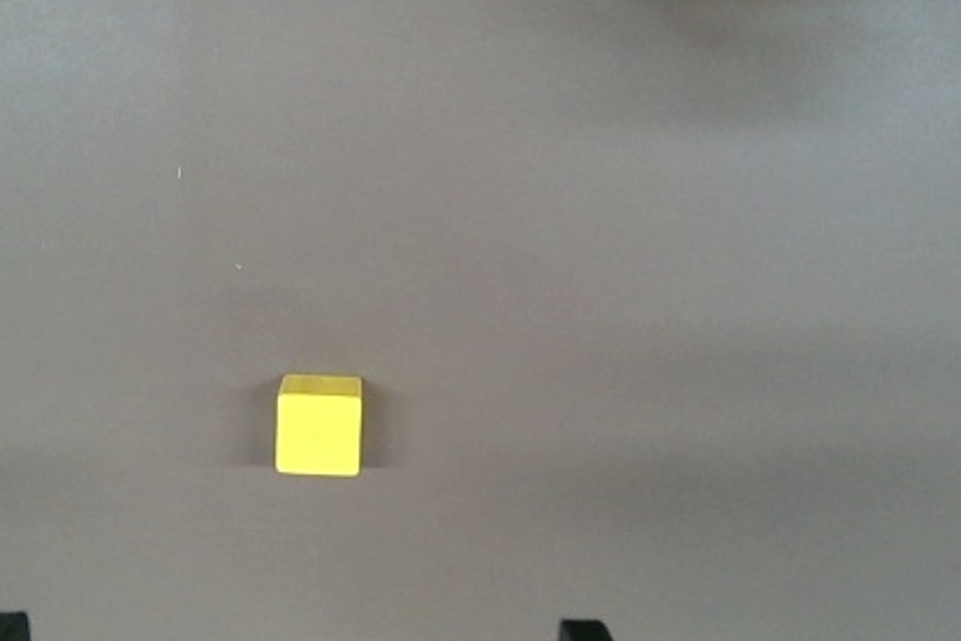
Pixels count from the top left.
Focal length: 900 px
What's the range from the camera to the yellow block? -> 20.8 in
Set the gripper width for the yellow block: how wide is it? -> 2.0 in
